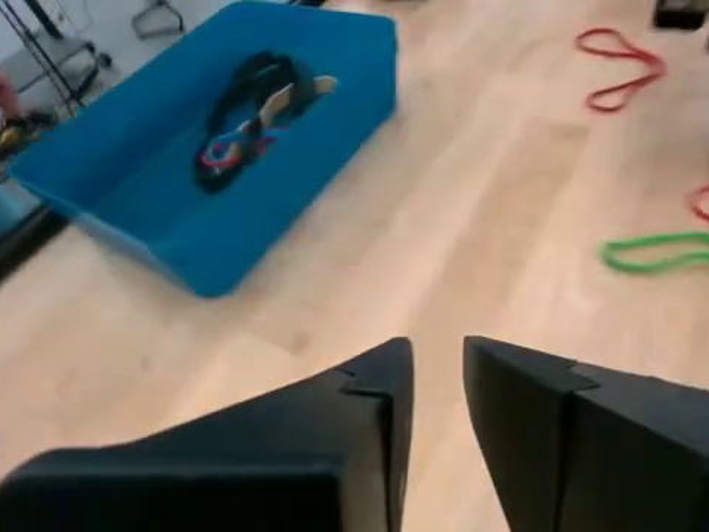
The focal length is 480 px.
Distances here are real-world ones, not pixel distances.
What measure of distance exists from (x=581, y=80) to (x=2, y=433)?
47.3 cm

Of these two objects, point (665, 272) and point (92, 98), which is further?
point (92, 98)

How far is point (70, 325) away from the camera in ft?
1.108

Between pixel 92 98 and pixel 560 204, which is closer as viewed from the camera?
pixel 560 204

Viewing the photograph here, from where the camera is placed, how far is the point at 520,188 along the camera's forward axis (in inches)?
12.46

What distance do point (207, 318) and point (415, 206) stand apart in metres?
0.156

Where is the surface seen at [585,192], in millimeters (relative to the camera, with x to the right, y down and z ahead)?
(151, -48, 302)

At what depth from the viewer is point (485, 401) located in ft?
0.288

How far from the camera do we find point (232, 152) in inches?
14.84

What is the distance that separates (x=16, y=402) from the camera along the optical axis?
1.016 ft

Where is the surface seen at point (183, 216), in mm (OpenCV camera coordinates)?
(-131, -38, 380)

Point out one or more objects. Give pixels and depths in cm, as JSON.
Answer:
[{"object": "bin", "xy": [148, 207], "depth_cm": 39.6}]

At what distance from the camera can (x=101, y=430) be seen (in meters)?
0.282

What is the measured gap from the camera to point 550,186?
1.022 feet

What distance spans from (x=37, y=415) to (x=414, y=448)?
23.1cm

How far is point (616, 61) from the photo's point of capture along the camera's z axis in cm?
37.9

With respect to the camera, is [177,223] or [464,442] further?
[177,223]

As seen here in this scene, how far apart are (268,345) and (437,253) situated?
0.388 ft
